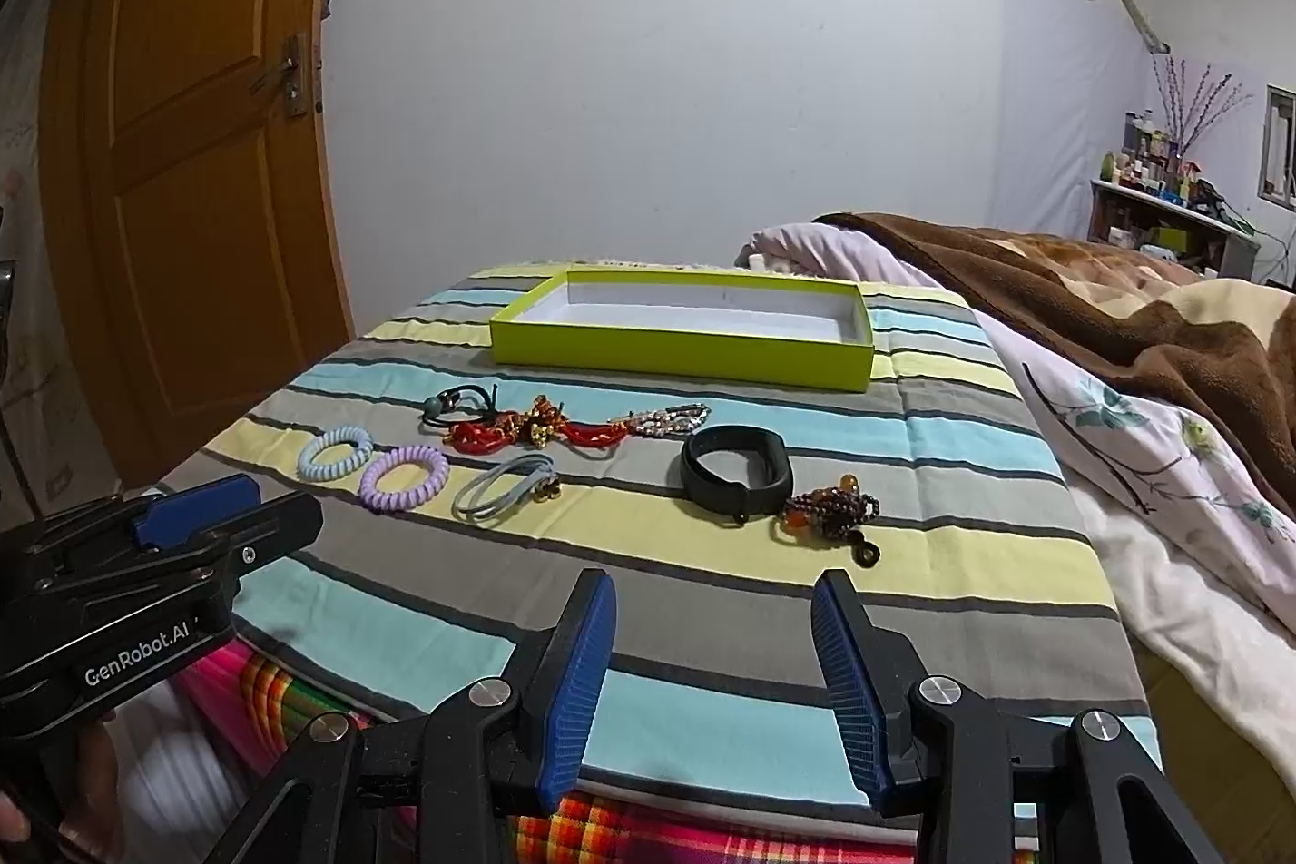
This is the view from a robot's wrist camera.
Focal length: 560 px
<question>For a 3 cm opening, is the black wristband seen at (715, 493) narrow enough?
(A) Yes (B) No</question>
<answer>B</answer>
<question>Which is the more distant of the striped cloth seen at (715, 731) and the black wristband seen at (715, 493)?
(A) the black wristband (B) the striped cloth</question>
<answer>A</answer>
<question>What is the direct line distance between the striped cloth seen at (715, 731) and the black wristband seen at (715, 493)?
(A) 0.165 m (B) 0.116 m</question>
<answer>B</answer>
